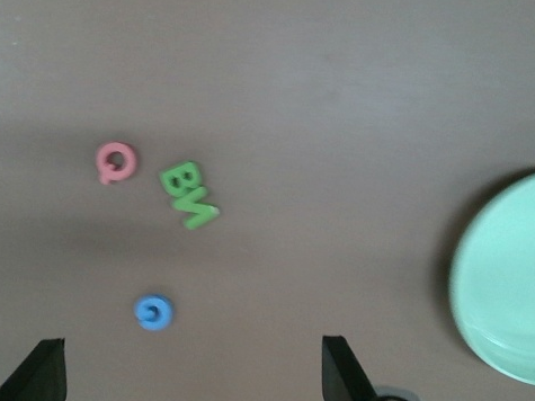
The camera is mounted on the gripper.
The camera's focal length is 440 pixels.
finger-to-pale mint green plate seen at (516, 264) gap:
35 cm
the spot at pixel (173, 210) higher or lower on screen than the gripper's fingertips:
higher
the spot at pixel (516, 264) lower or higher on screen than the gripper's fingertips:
higher
